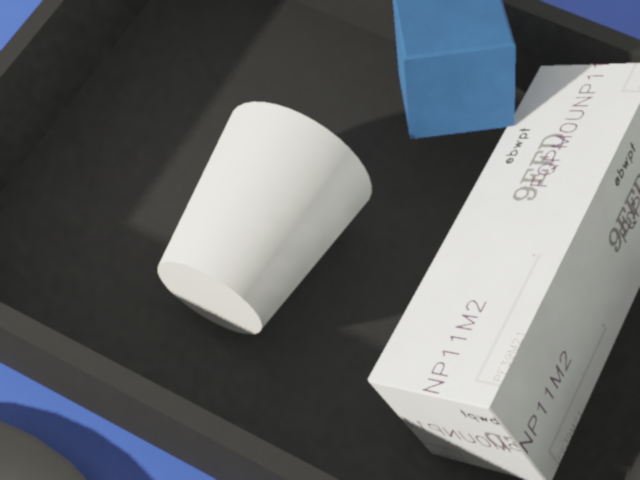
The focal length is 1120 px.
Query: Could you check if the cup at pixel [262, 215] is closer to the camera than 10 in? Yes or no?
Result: no
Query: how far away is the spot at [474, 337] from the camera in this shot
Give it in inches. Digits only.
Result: 20.2
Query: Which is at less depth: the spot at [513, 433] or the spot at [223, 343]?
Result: spot at [513, 433]
